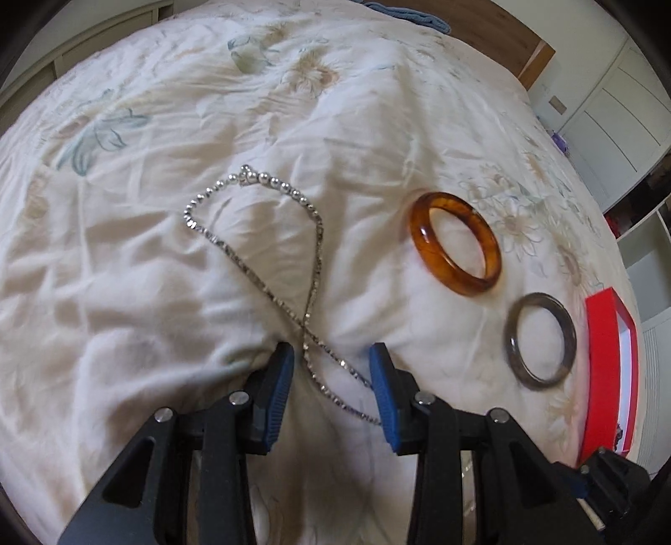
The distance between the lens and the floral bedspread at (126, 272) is 84 mm.
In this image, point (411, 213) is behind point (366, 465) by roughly 51 mm.
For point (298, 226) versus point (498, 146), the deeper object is point (498, 146).
